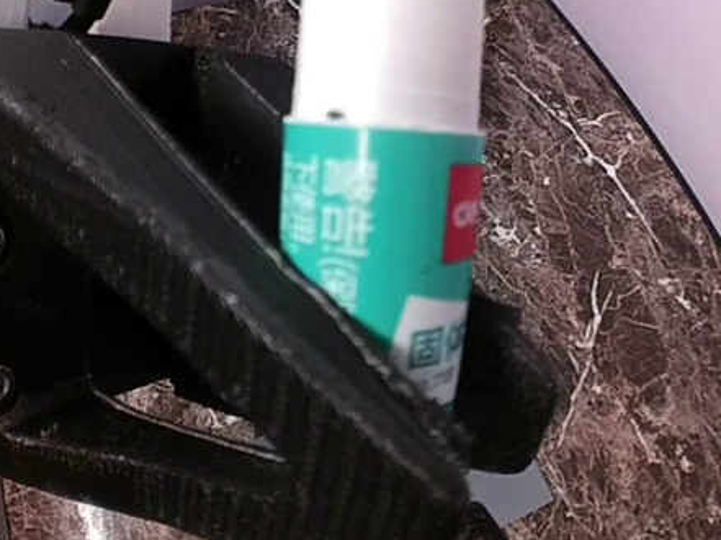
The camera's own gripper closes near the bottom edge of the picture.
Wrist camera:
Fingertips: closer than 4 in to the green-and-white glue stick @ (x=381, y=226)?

yes

